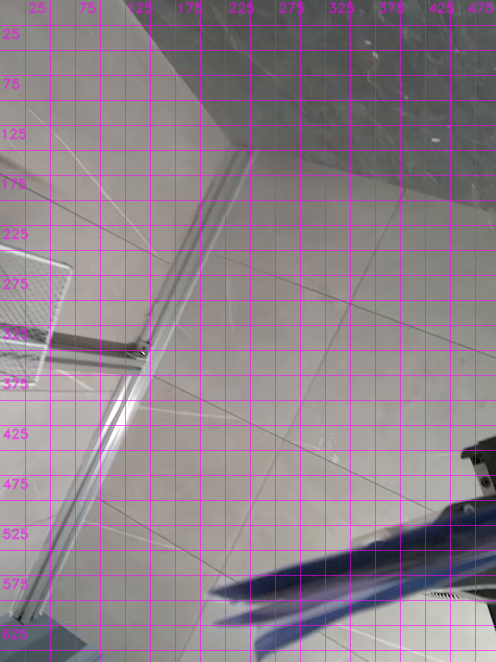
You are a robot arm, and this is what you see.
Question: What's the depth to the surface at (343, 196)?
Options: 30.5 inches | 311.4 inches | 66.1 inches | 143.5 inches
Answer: 30.5 inches

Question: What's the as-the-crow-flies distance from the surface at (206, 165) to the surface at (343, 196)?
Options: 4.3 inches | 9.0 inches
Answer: 9.0 inches

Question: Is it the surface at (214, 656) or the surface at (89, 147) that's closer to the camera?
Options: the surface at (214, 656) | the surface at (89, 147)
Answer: the surface at (89, 147)

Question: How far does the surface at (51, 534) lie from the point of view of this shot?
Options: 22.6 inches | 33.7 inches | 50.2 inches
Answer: 33.7 inches

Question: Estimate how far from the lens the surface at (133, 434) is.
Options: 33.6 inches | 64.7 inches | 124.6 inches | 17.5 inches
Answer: 33.6 inches

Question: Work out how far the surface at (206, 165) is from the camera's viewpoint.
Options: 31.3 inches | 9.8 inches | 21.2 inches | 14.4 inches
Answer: 31.3 inches

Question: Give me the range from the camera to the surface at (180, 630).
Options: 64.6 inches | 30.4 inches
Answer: 30.4 inches

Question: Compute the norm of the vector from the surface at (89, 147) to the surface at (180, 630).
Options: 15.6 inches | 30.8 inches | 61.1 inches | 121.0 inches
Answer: 30.8 inches

